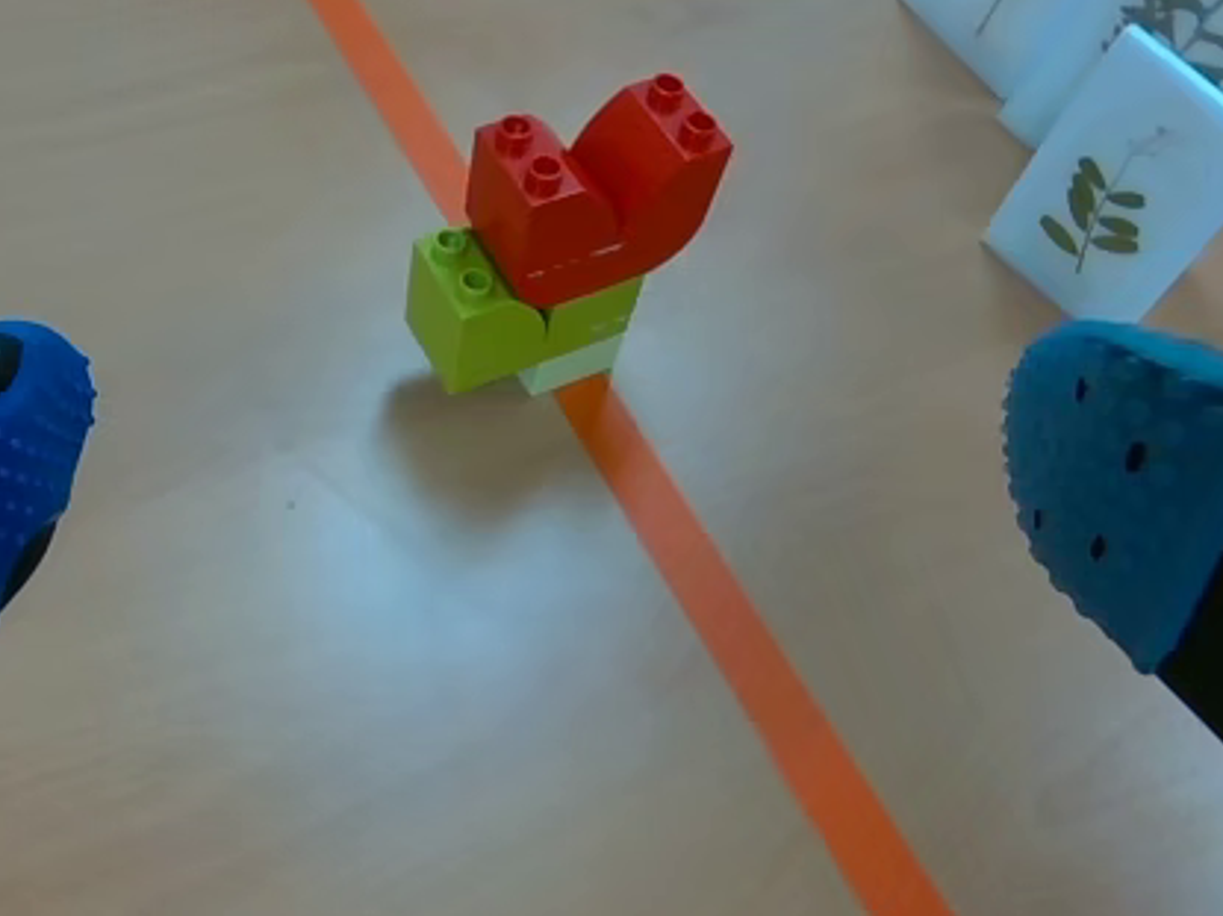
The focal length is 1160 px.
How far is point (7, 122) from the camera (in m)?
0.419
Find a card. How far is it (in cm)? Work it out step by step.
Position in the image: (1150, 157)
Edges: (1043, 293), (1211, 84)
Size in the image = sqrt((1211 - 1043)**2 + (293 - 84)**2) = 268 px
True size ~ 9.4 cm
Depth = focal length * true size / size in the image = 1160 * 9.4 / 268 = 40.7 cm
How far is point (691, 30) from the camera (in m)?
0.493
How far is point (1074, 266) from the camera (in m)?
0.411
